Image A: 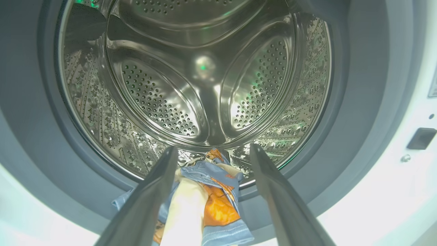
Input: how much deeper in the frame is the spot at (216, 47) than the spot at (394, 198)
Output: Approx. 28.2 cm
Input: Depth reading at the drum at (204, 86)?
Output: Approx. 48.7 cm
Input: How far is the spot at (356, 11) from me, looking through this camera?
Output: Approx. 11.2 cm
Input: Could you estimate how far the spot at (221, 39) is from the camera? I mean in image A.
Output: Approx. 43.9 cm
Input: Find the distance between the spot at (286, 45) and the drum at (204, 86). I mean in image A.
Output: Approx. 23.9 cm
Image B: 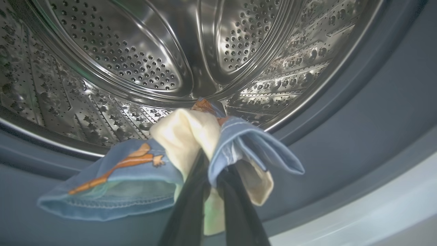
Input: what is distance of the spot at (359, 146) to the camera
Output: Approx. 10.6 cm
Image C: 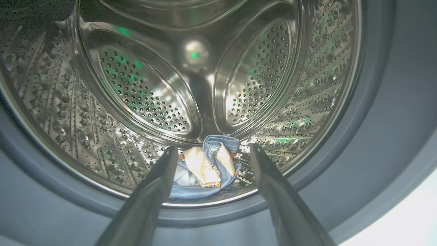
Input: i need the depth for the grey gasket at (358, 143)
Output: Approx. 13.4 cm
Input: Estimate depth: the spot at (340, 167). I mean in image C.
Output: Approx. 14.8 cm
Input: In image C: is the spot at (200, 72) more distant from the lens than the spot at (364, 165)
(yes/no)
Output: Yes
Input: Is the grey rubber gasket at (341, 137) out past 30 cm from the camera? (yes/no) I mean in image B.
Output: No
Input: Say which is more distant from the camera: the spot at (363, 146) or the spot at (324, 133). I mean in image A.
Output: The spot at (324, 133)
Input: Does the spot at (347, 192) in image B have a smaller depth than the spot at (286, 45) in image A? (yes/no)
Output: Yes
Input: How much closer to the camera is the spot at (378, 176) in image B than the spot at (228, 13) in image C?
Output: 26.4 cm
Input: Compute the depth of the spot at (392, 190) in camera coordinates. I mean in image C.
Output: Approx. 11.0 cm
